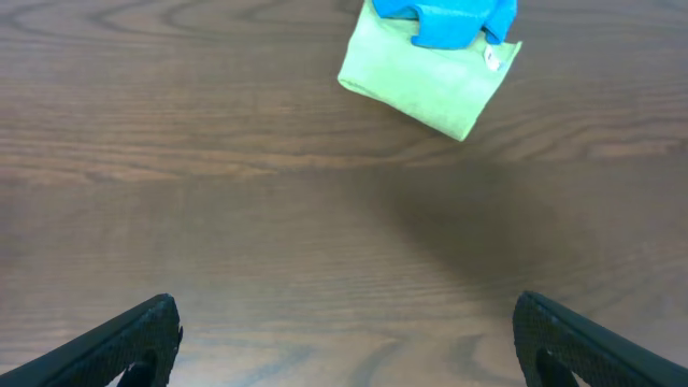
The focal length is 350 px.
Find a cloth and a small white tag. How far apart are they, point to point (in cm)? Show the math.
Cloth: pixel (438, 84), depth ≈ 41.8 cm
Small white tag: pixel (492, 62), depth ≈ 44.6 cm
Difference in the image plane ≈ 8.7 cm
Depth difference = 44.6 - 41.8 = 2.8 cm
Distance = √(difference in the image plane² + depth difference²) = √(8.7² + 2.8²) = 9.1 cm
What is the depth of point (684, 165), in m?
0.41
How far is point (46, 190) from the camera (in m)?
0.36
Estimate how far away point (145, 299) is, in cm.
32.6
